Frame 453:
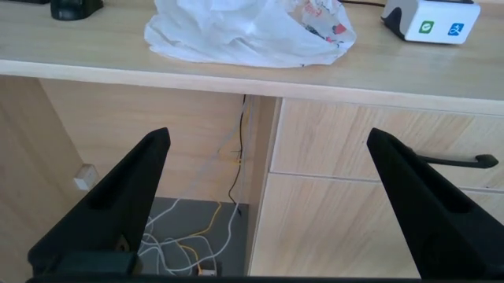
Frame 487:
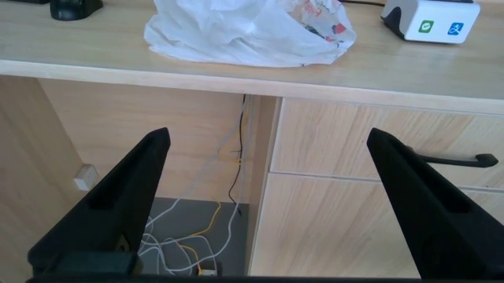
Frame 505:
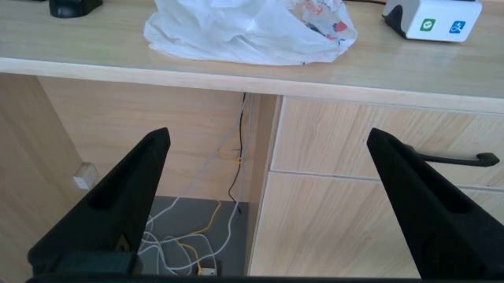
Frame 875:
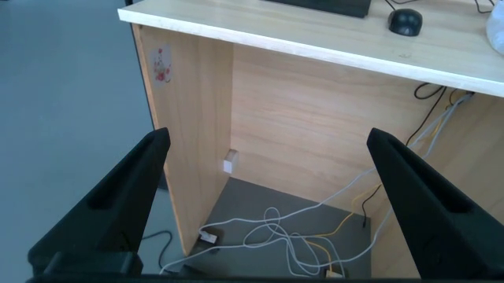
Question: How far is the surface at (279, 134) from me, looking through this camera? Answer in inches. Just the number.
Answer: 44.5

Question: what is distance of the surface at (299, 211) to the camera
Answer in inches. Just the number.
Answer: 50.1

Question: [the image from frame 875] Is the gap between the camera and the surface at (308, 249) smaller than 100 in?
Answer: Yes.

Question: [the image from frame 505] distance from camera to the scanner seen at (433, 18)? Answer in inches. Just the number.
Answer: 15.6

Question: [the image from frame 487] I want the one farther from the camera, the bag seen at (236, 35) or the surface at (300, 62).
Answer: surface at (300, 62)

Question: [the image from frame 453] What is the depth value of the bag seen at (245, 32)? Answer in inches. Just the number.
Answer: 9.7

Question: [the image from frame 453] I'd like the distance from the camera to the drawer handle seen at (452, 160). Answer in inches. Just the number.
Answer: 13.7

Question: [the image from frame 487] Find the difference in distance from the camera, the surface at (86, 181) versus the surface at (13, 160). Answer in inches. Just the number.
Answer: 11.8

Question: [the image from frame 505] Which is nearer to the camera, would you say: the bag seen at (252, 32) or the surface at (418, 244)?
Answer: surface at (418, 244)

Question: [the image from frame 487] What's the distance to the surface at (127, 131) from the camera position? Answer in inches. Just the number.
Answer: 40.1

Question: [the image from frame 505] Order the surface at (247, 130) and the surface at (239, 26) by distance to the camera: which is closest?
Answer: surface at (239, 26)

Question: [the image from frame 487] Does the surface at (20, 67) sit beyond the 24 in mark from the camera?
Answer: No.

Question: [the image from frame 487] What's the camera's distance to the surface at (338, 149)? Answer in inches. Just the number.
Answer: 14.2

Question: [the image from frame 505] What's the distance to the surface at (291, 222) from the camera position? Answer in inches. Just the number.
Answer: 19.3

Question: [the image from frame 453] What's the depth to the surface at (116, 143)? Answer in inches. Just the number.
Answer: 42.1

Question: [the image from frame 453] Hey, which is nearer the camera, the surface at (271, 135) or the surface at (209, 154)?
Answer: surface at (271, 135)

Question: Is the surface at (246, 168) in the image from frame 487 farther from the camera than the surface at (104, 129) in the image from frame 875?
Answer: No.

